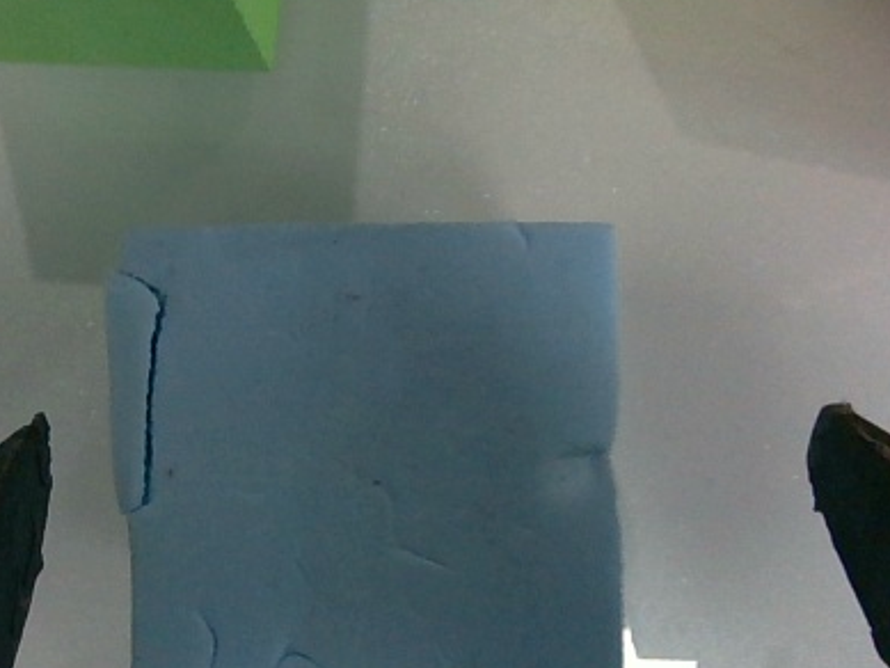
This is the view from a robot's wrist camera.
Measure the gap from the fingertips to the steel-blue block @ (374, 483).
About 0.3 inches from the steel-blue block @ (374, 483).
